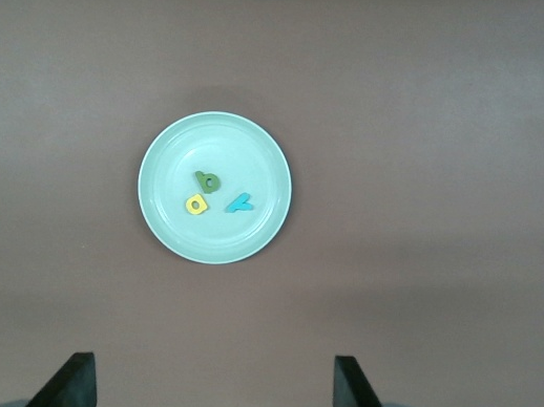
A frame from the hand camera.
Which horizontal and vertical shift centers the end effector on the plate located at (x=215, y=180)?
25 mm left and 63 mm up should do it.

the depth at the plate located at (x=215, y=180)?
I'd say 544 mm.

